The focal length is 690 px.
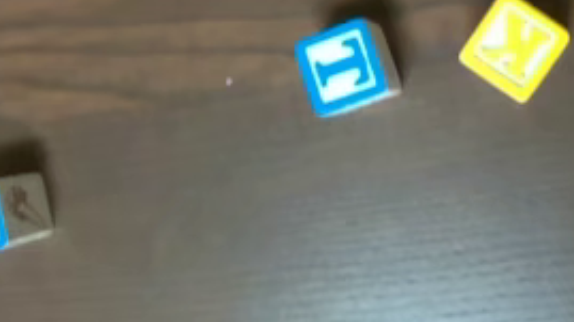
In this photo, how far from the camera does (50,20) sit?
0.34m

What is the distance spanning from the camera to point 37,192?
348 millimetres

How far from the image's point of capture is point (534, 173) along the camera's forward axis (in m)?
0.27

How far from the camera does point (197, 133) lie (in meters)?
0.32

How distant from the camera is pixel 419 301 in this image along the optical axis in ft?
0.96

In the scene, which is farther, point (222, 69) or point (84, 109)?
point (84, 109)

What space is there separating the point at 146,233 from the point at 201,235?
28 mm

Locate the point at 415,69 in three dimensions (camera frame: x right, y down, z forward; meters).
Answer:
(0.054, -0.038, 0.285)

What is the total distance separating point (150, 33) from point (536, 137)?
0.18m

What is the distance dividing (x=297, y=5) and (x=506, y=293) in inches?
5.95

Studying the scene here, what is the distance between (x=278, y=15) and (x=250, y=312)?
0.13 meters

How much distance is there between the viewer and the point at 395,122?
0.29m

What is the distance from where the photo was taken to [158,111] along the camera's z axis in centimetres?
32.8

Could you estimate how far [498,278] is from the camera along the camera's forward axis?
281mm

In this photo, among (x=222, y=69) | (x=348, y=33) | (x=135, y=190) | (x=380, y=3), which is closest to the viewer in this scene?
(x=348, y=33)

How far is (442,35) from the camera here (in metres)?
0.28

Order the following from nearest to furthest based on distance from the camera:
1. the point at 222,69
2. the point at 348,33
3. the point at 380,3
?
the point at 348,33 → the point at 380,3 → the point at 222,69

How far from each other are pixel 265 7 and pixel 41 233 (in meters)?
0.15

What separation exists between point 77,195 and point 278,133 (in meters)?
0.10

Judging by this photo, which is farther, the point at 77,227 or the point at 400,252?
the point at 77,227

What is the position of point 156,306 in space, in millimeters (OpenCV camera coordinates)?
(-59, 68, 338)

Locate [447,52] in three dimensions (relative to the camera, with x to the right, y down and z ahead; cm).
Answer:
(6.6, -4.5, 28.0)

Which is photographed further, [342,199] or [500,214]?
[342,199]
